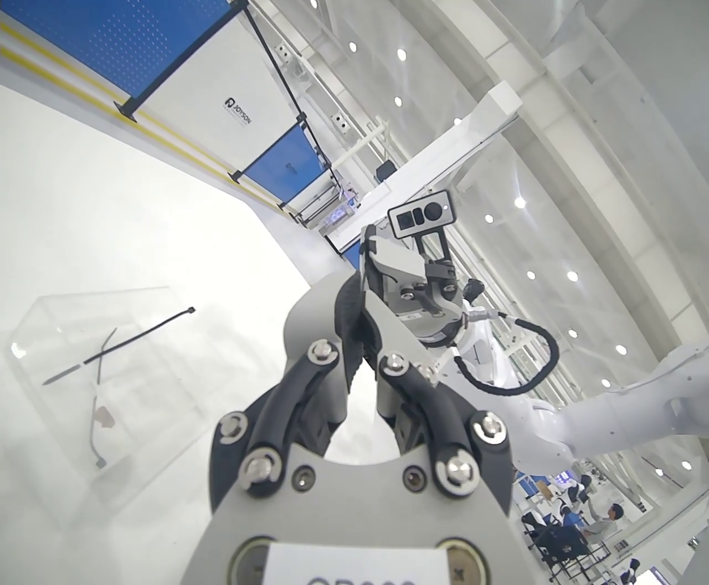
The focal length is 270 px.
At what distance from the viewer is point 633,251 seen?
3543mm

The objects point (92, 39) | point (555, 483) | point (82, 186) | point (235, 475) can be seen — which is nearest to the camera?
point (235, 475)

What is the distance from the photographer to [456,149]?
12.573 feet

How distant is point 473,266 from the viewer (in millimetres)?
5883

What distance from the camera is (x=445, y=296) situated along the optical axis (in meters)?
0.201

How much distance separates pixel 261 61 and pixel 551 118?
3760 mm

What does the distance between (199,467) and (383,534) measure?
0.648 feet

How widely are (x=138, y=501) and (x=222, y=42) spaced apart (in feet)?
8.837

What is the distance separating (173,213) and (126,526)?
366mm

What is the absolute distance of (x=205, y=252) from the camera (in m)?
0.378

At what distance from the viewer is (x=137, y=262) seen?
254mm

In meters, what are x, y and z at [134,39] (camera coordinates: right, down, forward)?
(-1.372, -1.525, 1.420)

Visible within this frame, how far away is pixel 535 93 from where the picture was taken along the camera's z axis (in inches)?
135.33

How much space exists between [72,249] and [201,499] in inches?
8.60

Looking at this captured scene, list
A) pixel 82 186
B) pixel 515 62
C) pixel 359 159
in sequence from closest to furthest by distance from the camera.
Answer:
pixel 82 186 → pixel 515 62 → pixel 359 159

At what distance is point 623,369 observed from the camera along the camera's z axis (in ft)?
15.169

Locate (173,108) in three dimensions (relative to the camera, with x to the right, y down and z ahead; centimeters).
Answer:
(-149.6, -146.2, 199.1)

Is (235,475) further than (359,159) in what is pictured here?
No

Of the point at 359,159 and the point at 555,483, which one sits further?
the point at 359,159

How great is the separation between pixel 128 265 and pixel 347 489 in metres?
0.297

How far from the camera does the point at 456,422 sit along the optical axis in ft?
0.226

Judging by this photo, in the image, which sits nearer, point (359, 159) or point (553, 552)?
point (553, 552)

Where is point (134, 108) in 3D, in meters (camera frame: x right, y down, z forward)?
(-1.618, -1.307, 1.753)
